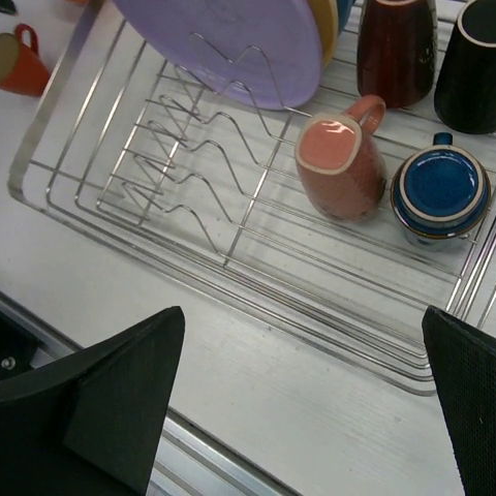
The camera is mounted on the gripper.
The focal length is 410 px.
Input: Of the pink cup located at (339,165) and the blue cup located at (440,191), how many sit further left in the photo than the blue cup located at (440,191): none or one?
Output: one
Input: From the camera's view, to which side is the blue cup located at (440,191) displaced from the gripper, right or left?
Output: right
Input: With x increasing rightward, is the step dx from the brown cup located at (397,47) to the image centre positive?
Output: no
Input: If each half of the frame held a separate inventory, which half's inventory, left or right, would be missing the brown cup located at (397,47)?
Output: left
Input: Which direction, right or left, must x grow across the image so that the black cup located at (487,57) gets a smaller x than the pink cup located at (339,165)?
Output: left
